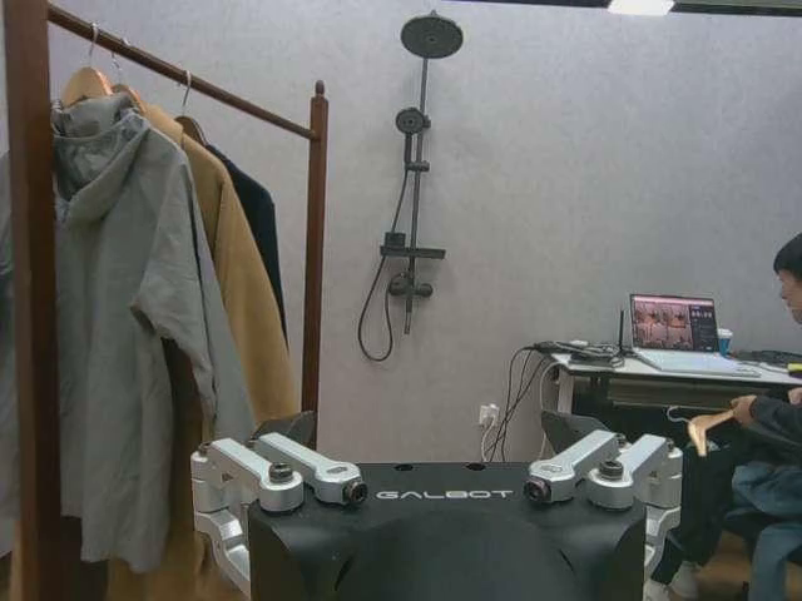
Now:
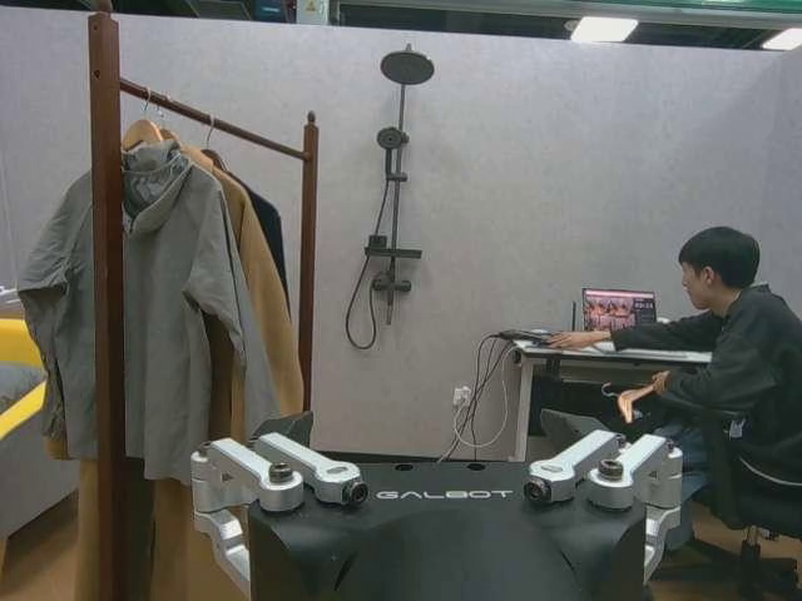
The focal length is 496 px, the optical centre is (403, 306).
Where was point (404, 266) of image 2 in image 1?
[424, 267]
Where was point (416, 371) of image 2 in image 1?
[437, 385]
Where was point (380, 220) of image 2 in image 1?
[397, 216]
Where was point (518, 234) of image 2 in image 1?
[554, 232]
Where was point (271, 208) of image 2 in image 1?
[261, 192]
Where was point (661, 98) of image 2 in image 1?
[721, 75]
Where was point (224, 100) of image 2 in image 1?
[224, 80]
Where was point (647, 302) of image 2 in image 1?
[705, 310]
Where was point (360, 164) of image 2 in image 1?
[375, 152]
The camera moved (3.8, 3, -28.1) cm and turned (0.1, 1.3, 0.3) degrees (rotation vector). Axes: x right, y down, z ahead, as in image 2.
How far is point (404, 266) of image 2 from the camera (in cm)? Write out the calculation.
Match in image 1: (424, 267)
Lens distortion: small
Corrected for the turn = (424, 267) rotated by (-0.1, -1.3, -0.3) degrees = (413, 268)
Parallax in x = 413 − 404 = 9 px, too small to triangulate
Depth ≈ 244.6 cm
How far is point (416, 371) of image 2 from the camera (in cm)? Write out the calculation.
Match in image 1: (437, 385)
Lens distortion: small
Corrected for the turn = (437, 385) rotated by (-0.1, -1.3, -0.3) degrees = (426, 386)
Parallax in y = 386 − 371 = 15 px
Pixels from centre = 386 − 306 = 80 px
Depth = (focal length × move down − pixels from centre × move ahead) ÷ parallax = (496 × 3 − 80 × (-28.1)) ÷ 15 = (1488 − (-2248)) ÷ 15 = 3736 ÷ 15 = 249.1 cm
